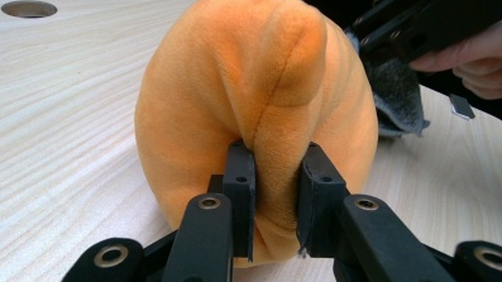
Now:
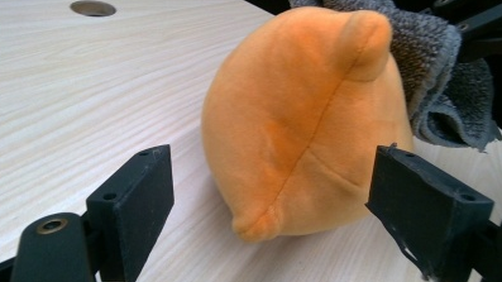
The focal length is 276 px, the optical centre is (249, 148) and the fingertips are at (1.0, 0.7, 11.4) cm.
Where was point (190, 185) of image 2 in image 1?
[131, 205]
